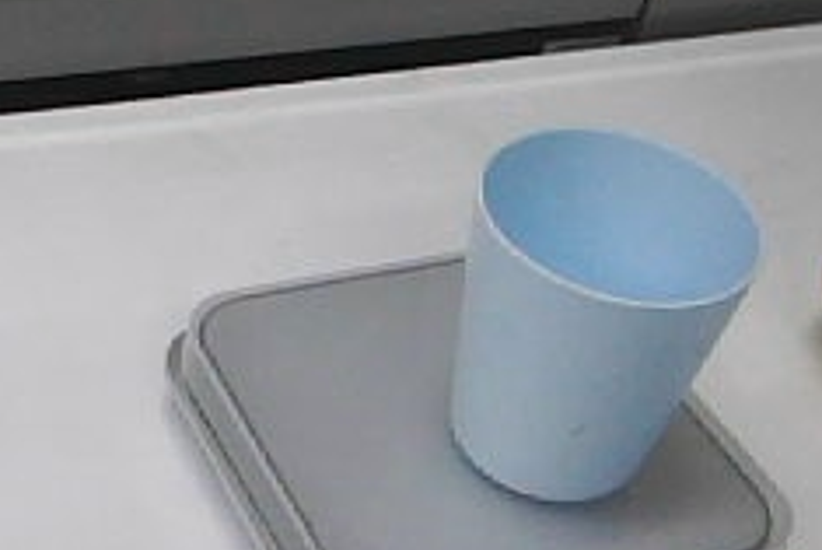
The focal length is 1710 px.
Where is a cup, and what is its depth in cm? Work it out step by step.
Location: (613, 250)
Endpoints: (560, 499), (637, 136)
Apparent size = sqrt((637 - 560)**2 + (499 - 136)**2) = 371 px
Physical size ~ 10.1 cm
Distance = focal length * physical size / apparent size = 1710 * 10.1 / 371 = 46.6 cm
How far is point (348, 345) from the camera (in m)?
0.520
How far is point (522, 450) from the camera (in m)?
0.465
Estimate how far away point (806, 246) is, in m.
0.654
